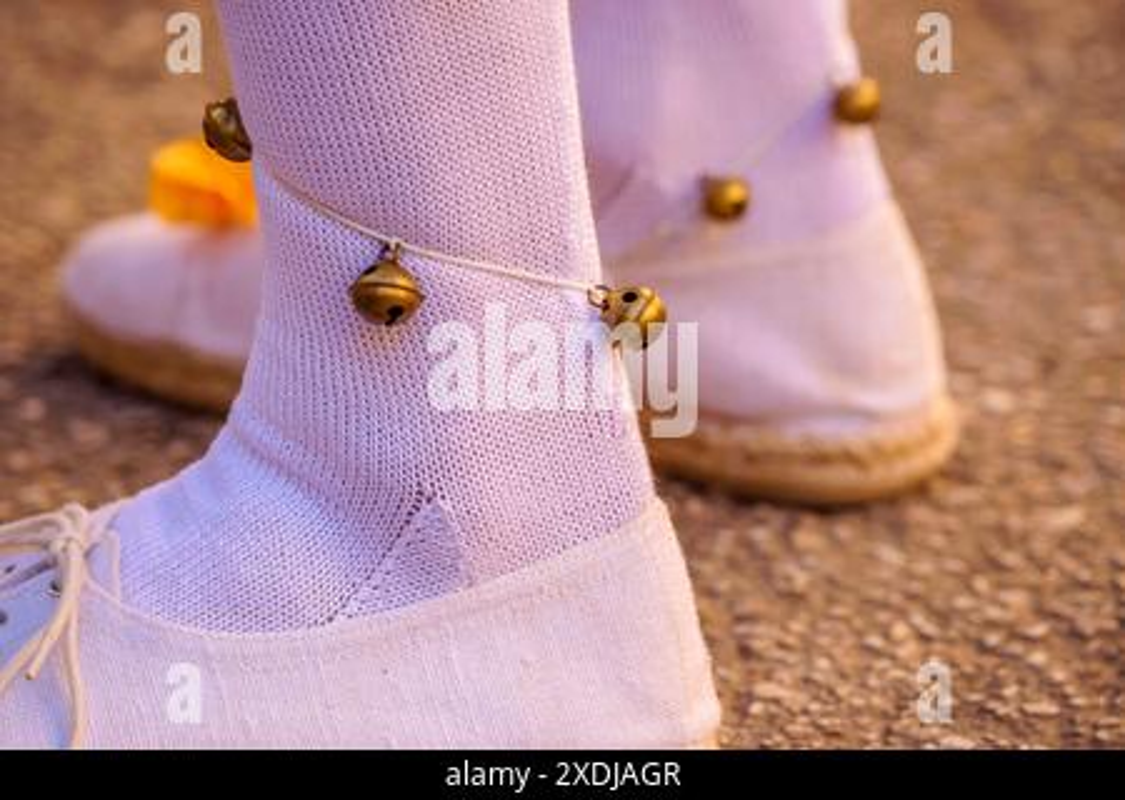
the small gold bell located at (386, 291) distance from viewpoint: 0.652 m.
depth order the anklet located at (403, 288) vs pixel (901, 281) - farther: Pixel (901, 281).
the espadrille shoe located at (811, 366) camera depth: 0.863 m.
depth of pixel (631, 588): 0.680 m.
